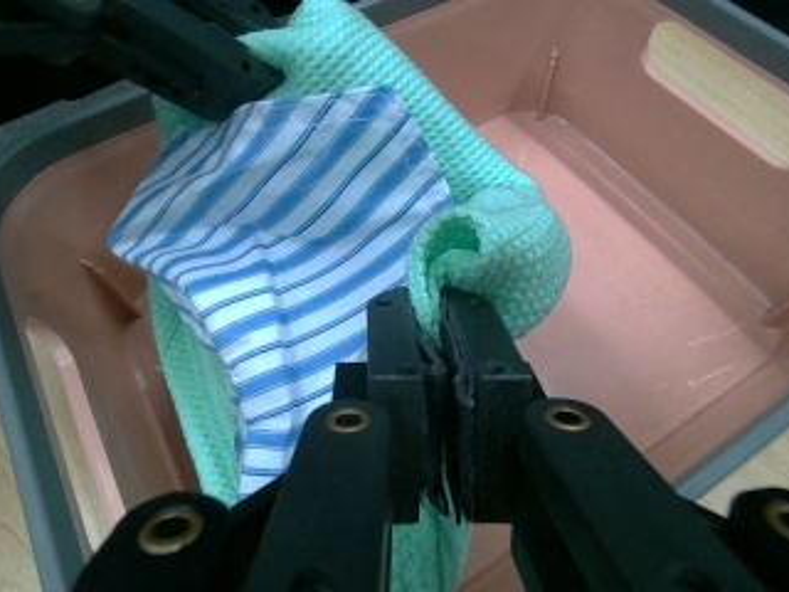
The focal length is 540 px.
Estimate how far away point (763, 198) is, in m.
0.214
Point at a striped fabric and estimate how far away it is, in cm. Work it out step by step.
Pixel: (282, 203)
Edge pixels: (194, 325), (447, 192)
Size in pixels = √((447 − 194)² + (325 − 192)²) = 286 px
True size ≈ 7.1 cm
Depth = focal length × true size / size in pixels = 540 × 7.1 / 286 = 13.4 cm
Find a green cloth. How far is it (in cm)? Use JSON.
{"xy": [491, 247], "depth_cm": 10.7}
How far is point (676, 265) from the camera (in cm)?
24.2
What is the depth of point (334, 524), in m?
0.054
